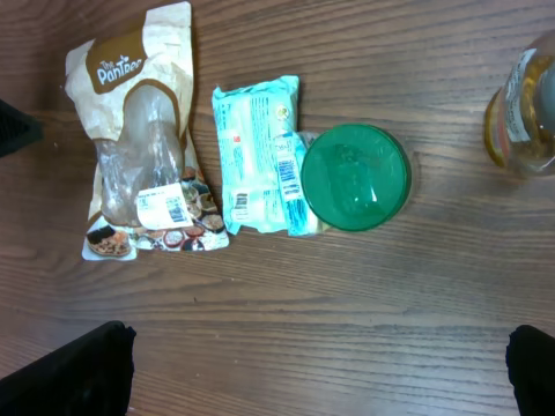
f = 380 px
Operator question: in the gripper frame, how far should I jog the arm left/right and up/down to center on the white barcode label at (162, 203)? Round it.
15 centimeters left, 6 centimeters down.

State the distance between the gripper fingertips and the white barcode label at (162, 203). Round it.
Approximately 28 centimeters.

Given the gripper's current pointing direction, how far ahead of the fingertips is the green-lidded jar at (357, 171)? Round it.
Approximately 14 centimeters.

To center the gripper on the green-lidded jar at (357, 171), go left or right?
Right.

